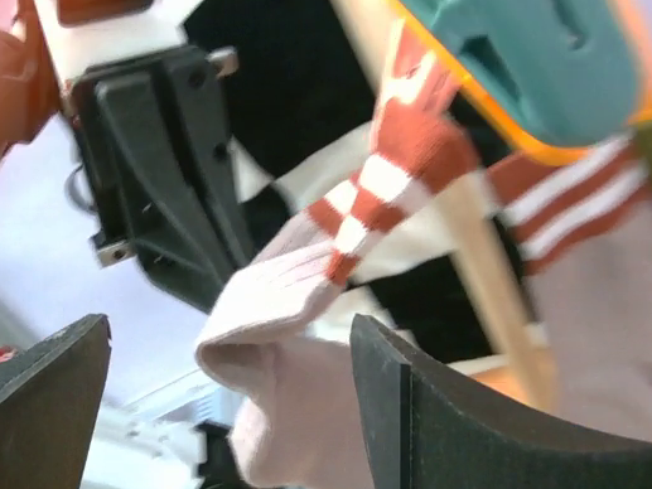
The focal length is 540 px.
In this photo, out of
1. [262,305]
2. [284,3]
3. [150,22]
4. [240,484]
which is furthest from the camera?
[240,484]

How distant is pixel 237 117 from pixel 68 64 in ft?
0.784

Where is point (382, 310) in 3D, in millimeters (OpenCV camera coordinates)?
(55, 67, 560)

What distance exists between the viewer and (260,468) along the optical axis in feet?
0.636

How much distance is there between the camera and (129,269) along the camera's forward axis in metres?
0.709

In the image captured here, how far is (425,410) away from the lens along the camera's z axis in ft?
0.296

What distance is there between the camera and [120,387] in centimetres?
79.4

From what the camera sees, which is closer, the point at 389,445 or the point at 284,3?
the point at 389,445

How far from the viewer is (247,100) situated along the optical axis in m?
0.437

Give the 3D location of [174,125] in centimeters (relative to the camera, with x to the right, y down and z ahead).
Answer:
(-6.5, -5.1, 22.8)

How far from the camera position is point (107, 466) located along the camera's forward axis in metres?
0.430

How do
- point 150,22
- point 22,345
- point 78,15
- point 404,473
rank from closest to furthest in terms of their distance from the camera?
point 404,473 → point 78,15 → point 150,22 → point 22,345

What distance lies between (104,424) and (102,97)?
1.066 ft

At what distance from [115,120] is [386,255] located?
341mm

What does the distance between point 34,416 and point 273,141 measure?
1.262ft

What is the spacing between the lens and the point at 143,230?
24.1 cm

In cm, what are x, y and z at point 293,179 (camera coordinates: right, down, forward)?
(-3.0, -5.7, 47.8)

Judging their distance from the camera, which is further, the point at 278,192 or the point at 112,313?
the point at 112,313

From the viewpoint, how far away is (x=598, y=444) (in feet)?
0.220

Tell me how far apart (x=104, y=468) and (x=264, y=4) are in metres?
0.393

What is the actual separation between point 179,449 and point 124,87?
351 mm

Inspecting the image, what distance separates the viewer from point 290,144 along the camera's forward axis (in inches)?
17.99

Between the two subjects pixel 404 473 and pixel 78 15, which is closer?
pixel 404 473
